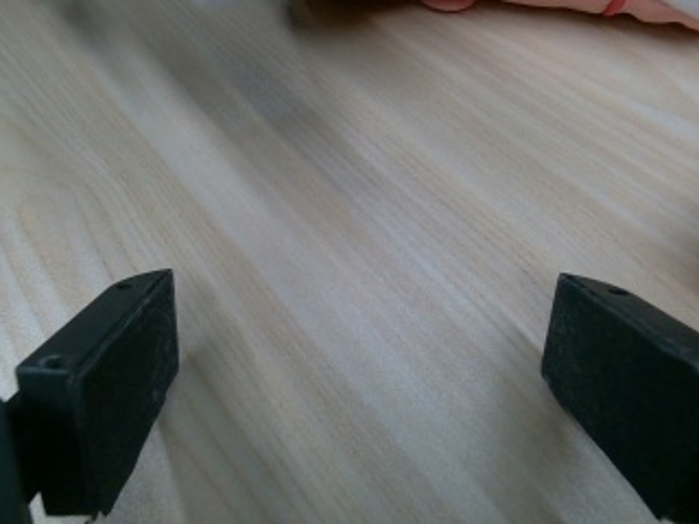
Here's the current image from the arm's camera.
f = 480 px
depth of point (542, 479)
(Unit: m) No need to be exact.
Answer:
0.09m
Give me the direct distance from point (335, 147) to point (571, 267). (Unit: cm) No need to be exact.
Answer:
7cm
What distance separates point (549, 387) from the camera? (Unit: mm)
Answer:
104mm
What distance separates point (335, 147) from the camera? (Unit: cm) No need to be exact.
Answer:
13cm
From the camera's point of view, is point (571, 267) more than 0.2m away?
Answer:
nope
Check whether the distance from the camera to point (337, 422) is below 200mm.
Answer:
yep
